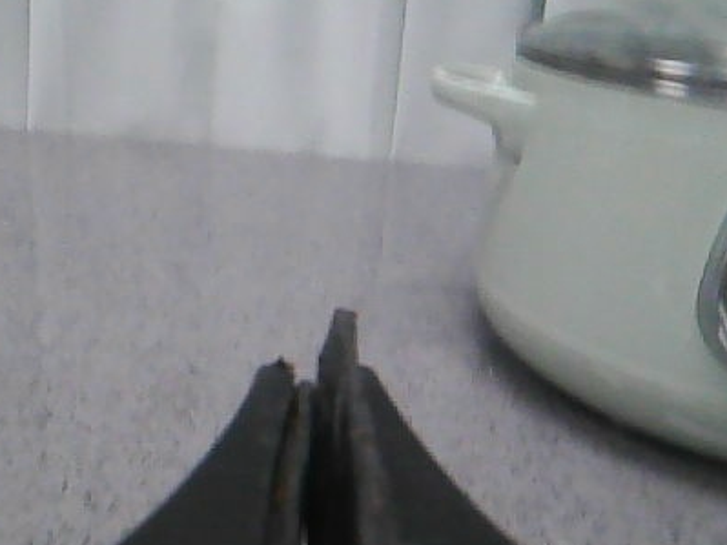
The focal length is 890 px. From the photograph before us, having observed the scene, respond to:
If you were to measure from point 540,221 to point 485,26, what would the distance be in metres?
0.44

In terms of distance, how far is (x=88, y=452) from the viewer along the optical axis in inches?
12.25

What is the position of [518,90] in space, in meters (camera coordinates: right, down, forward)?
(0.065, -0.077, 0.376)

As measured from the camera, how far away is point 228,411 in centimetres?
34.8

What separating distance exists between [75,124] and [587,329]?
0.56 m

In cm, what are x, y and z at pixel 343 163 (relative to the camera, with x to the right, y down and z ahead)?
(-1.7, -9.5, 77.2)

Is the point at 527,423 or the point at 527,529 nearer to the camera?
the point at 527,529

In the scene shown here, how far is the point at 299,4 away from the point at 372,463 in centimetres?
69.1

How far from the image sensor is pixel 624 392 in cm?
33.8

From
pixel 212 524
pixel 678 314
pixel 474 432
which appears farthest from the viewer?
pixel 474 432

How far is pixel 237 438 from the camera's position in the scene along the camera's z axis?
10.0 cm

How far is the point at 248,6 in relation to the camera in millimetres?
735

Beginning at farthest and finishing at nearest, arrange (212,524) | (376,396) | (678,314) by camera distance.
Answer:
(678,314), (376,396), (212,524)

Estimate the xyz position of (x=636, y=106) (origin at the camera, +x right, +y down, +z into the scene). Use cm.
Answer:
(9.6, -5.8, 31.6)

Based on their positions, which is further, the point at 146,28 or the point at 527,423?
the point at 146,28

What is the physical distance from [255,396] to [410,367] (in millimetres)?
290

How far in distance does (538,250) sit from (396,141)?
44.0 centimetres

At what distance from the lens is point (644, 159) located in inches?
12.45

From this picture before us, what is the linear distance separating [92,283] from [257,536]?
40.5 cm

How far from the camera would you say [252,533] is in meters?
0.08

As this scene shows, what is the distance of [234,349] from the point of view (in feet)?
1.31

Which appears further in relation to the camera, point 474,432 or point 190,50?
point 190,50

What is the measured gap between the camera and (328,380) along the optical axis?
126 millimetres
